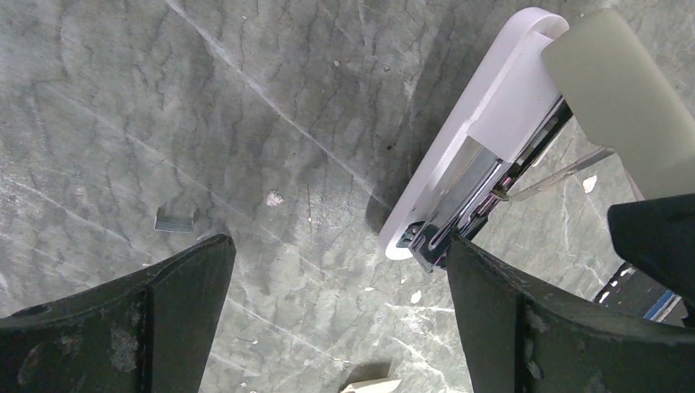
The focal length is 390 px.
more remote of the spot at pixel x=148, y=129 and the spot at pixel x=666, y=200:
the spot at pixel x=148, y=129
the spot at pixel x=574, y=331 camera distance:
0.062 meters
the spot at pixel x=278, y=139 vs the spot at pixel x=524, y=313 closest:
the spot at pixel x=524, y=313
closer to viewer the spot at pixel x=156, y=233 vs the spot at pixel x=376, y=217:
the spot at pixel x=156, y=233
